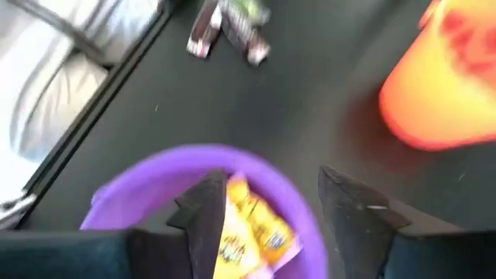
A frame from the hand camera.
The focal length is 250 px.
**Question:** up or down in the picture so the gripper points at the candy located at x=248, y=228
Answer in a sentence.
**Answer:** To be aimed dead at the candy located at x=248, y=228, I should move in my camera view down.

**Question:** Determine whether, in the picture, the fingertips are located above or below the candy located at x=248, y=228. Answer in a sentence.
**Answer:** In the picture, the fingertips are above the candy located at x=248, y=228.

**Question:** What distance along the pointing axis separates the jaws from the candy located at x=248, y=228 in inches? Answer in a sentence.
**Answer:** The gripper's remaining advance to be level with the candy located at x=248, y=228 is 1.7 inches.

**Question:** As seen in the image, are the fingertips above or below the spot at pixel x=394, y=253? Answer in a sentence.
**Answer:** In the image, the fingertips are above the spot at pixel x=394, y=253.

